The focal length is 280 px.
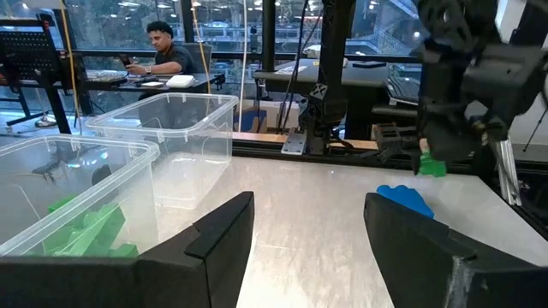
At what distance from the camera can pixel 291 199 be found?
19.88 inches

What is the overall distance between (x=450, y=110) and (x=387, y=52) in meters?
2.956

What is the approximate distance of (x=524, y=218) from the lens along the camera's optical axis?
46.3cm

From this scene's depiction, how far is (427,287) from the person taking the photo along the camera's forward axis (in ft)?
0.218

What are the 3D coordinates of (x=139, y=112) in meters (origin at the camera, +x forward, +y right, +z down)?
(0.529, -0.262, -0.085)

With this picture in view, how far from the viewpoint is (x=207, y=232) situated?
7.0cm

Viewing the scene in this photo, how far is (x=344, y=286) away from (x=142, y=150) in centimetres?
30.0

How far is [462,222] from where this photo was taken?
0.448 meters

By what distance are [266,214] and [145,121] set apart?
302 millimetres

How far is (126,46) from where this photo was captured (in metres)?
3.311

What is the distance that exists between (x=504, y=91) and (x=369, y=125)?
2.093 ft

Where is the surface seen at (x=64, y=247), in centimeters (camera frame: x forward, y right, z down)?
(23.1, -17.8, 7.7)

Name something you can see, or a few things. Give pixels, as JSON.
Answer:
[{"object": "blue block", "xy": [407, 198]}]

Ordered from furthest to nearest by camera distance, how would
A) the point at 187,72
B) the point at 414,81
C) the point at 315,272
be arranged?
the point at 187,72 > the point at 414,81 > the point at 315,272

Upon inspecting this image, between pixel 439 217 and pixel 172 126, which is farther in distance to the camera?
pixel 172 126

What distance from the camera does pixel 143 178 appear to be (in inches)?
12.92

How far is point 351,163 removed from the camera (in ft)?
2.083

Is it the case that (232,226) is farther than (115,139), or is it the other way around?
(115,139)
